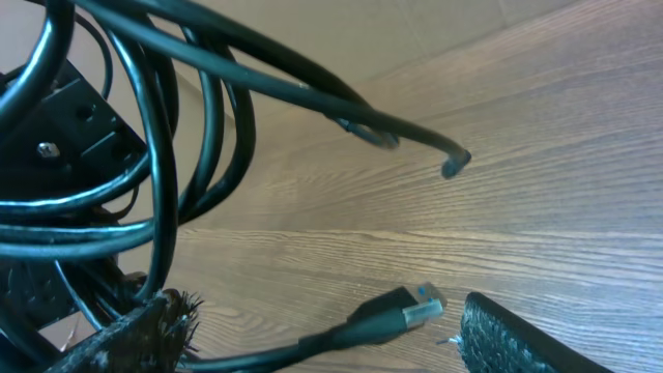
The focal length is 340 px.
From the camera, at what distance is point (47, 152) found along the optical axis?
0.464 feet

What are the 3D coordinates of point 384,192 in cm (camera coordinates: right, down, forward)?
(9.0, 1.2, 53.8)

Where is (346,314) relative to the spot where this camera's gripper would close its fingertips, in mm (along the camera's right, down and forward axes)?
(25, 144, 369)

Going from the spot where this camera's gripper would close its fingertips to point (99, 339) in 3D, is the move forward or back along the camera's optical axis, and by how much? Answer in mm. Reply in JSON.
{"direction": "back", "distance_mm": 32}

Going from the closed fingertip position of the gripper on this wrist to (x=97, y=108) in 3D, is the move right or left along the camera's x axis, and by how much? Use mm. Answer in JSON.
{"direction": "left", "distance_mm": 108}

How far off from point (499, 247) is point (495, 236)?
14 millimetres

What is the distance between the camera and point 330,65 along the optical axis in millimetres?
764

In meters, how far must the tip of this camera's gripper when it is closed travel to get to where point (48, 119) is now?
0.14

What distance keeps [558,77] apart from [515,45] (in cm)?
11.2

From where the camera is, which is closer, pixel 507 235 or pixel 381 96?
pixel 507 235

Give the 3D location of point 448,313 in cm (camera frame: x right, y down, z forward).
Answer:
(13.5, 14.5, 37.8)

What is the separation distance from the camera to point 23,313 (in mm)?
216

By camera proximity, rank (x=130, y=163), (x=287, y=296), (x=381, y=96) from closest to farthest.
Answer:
(x=130, y=163), (x=287, y=296), (x=381, y=96)

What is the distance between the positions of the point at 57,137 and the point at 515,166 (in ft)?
1.47

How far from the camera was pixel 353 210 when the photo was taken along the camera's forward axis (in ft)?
1.84

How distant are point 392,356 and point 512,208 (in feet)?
0.74

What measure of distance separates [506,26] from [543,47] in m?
0.10

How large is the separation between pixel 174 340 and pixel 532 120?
48.5cm

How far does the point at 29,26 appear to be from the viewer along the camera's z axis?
2.535 feet

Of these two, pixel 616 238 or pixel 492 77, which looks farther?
pixel 492 77

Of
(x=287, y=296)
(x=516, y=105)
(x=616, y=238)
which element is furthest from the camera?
(x=287, y=296)

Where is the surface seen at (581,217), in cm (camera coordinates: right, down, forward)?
(26.1, 3.3, 34.4)

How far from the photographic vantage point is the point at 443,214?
17.66 inches

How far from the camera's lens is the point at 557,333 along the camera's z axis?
30.7cm

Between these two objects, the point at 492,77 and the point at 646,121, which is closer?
the point at 646,121

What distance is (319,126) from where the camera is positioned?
0.78 meters

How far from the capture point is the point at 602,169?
0.35m
